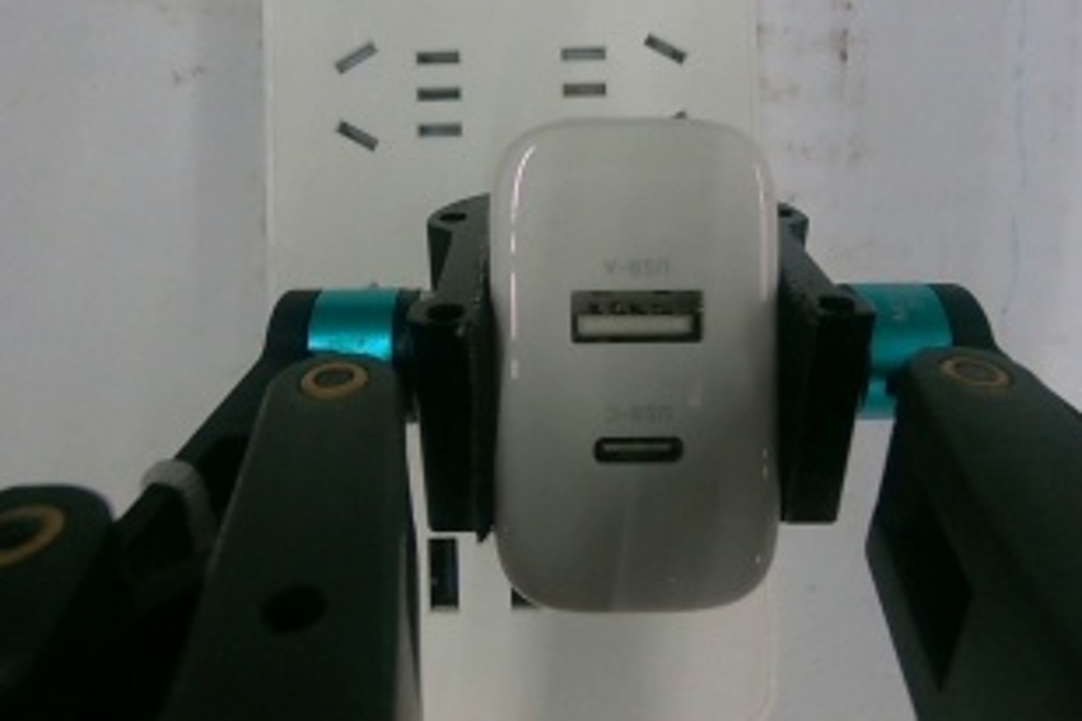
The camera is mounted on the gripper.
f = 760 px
Query: If this image loads line by line from the bottom up, which of the power strip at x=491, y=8 or the white charger appears on screen first?
[a] the white charger
[b] the power strip
Result: a
Query: If the photo were rotated 90 degrees clockwise, which would be further right: the power strip or the white charger?
[a] the white charger
[b] the power strip
Result: b
